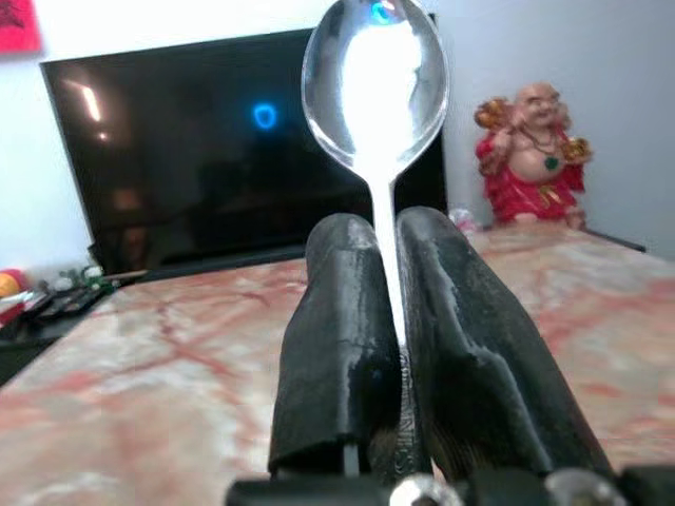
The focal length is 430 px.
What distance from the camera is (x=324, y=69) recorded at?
116 mm

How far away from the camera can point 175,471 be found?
32.6 cm

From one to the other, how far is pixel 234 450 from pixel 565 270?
1.692 feet

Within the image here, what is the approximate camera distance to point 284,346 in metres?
0.069

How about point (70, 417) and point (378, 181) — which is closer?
point (378, 181)

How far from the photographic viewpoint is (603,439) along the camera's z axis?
0.988 feet

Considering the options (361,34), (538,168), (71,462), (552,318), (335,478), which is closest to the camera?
(335,478)

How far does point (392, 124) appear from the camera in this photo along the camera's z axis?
0.114 metres

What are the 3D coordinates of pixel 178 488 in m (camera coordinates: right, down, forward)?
(-0.116, 0.179, 0.308)

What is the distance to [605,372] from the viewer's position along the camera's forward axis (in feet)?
1.222

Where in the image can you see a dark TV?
[242, 137]

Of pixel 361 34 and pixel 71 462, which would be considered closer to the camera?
pixel 361 34

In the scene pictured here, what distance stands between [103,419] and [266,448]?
0.188 m

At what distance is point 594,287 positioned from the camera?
0.544 m

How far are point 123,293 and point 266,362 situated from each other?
0.482 metres

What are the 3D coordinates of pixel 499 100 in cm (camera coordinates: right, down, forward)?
(47.8, -42.8, 122.8)

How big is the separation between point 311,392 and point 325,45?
0.304ft

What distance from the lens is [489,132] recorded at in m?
1.231
